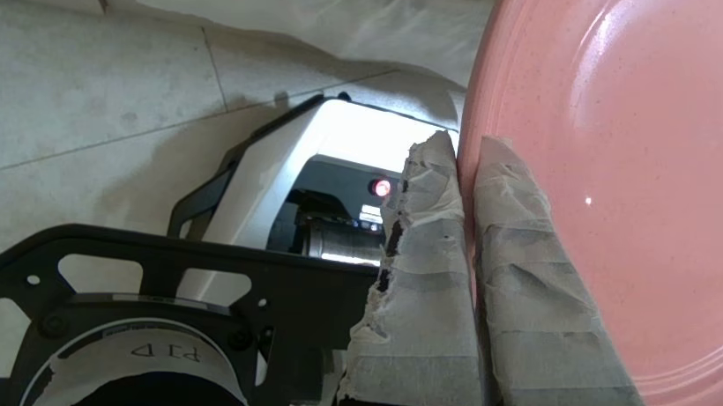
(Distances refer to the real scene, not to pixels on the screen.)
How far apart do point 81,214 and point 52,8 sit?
338 millimetres

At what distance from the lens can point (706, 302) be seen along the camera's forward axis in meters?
0.188

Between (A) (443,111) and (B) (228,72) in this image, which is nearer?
(B) (228,72)

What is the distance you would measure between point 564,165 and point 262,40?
978 millimetres

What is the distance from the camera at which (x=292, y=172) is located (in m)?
0.871

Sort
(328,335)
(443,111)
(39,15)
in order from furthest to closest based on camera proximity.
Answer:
(443,111) > (39,15) > (328,335)

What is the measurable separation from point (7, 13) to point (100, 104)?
0.610 ft

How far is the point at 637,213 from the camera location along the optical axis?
6.76 inches

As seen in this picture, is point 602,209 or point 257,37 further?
point 257,37

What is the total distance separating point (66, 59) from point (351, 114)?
19.13 inches

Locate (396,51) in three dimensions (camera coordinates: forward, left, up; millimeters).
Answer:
(778, -49, 208)

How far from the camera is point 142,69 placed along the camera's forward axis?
39.76 inches

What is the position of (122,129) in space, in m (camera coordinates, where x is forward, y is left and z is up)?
(1.012, 0.406, 0.127)

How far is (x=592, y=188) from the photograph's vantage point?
0.537 feet

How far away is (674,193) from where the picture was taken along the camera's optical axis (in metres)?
0.174

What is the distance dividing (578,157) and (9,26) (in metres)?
1.031

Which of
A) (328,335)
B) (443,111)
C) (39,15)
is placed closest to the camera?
(328,335)

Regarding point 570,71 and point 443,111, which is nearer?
point 570,71

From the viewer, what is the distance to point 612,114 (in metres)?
0.160

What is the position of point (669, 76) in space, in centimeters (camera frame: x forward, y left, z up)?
(16.2, -9.2, 3.8)

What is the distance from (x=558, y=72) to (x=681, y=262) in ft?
0.277

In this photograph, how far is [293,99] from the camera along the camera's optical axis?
109.3cm

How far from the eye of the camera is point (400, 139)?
906mm
